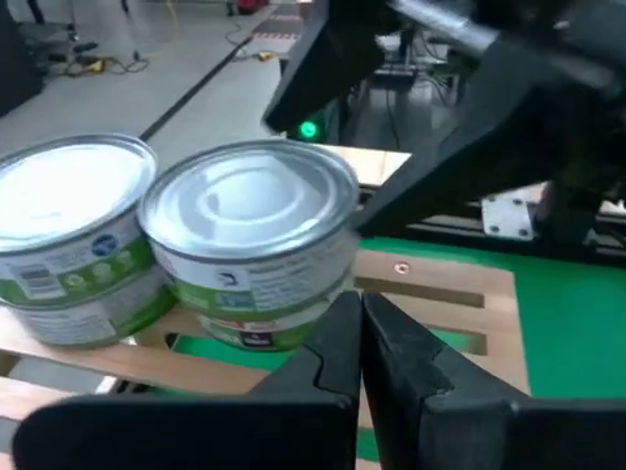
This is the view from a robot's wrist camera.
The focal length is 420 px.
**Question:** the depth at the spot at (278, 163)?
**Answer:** I'd estimate 18.2 centimetres.

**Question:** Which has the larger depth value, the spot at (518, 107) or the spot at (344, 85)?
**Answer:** The spot at (344, 85).

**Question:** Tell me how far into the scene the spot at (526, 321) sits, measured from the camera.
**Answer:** The camera is 39.2 centimetres from the spot at (526, 321).

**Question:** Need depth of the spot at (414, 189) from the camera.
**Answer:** It's 13.5 centimetres away.

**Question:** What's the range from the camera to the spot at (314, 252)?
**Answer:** 15.2 centimetres or so.

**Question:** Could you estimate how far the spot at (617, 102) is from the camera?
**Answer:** Approximately 10.5 centimetres.

